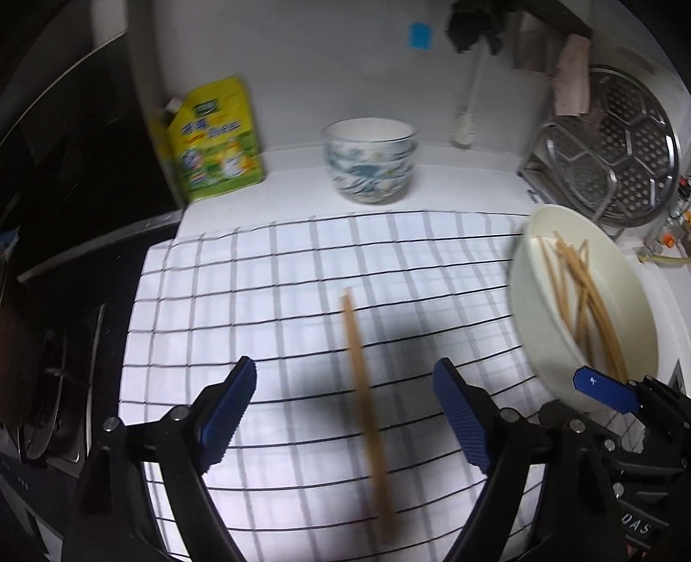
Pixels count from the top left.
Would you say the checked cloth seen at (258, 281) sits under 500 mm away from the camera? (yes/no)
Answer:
Yes
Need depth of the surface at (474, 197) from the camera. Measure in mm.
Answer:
395
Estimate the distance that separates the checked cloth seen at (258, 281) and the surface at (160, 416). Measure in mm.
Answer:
176
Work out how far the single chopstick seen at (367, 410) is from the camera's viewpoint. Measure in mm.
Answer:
209
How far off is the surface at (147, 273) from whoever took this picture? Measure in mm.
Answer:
260
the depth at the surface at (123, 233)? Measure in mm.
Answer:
312
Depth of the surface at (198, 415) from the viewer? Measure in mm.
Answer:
70
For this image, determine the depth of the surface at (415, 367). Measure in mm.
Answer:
233
